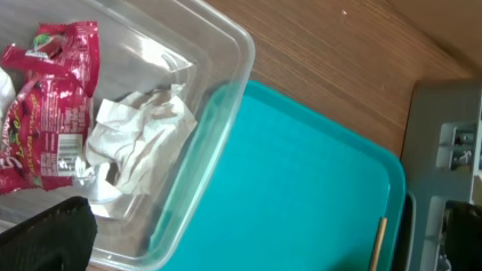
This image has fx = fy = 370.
In 3D, how far are the fingertips from the red wrapper?

0.256 meters.

The teal tray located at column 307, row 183: how far in front of the fingers, along the direction the hand points?

0.266 meters.

The teal tray on the left side of the tool? Return a boolean.

False

